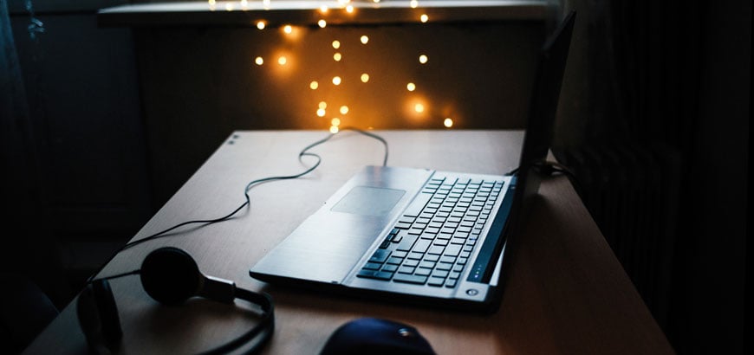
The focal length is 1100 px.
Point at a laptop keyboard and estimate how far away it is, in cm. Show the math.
Location: (436, 233)
Opposite edges: (382, 280), (502, 181)
Size in pixels = √((502 − 382)² + (280 − 181)²) = 156 px
True size ≈ 18.4 cm
Distance = focal length × true size / size in pixels = 1100 × 18.4 / 156 = 129.7 cm
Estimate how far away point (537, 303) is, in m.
1.179
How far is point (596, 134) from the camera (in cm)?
192.7
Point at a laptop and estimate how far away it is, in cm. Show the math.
Location: (424, 222)
Opposite edges: (270, 282), (551, 137)
Size in pixels = √((551 − 270)² + (282 − 137)²) = 316 px
True size ≈ 36.7 cm
Distance = focal length × true size / size in pixels = 1100 × 36.7 / 316 = 127.8 cm
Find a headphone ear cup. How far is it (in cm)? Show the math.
Location: (170, 275)
Opposite edges: (141, 263), (200, 288)
Size in pixels = √((200 − 141)² + (288 − 263)²) = 64 px
True size ≈ 6.9 cm
Distance = focal length × true size / size in pixels = 1100 × 6.9 / 64 = 118.6 cm
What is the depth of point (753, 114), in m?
1.667
